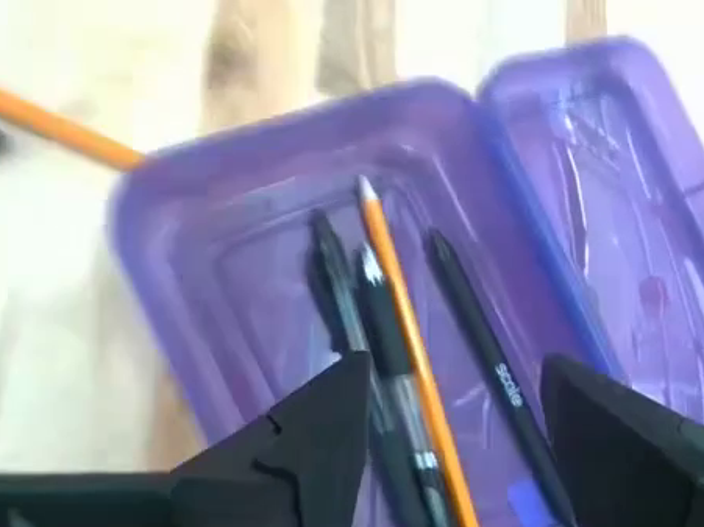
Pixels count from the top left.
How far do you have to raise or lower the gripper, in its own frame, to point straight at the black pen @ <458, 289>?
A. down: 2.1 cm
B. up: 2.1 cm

A. down: 2.1 cm

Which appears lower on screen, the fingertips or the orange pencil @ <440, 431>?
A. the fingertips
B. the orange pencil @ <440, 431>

B. the orange pencil @ <440, 431>

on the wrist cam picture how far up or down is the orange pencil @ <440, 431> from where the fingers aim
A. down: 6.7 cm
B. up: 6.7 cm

A. down: 6.7 cm

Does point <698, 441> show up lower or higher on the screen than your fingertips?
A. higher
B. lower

B. lower

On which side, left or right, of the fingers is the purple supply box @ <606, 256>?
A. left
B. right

B. right

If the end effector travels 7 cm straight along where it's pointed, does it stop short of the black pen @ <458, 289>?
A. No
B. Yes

B. Yes

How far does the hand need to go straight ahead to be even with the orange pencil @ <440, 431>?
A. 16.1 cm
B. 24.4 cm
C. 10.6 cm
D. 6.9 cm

D. 6.9 cm

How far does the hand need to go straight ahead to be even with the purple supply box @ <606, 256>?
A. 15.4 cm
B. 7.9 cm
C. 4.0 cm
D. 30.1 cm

A. 15.4 cm

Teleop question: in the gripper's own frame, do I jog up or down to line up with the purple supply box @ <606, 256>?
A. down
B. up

A. down

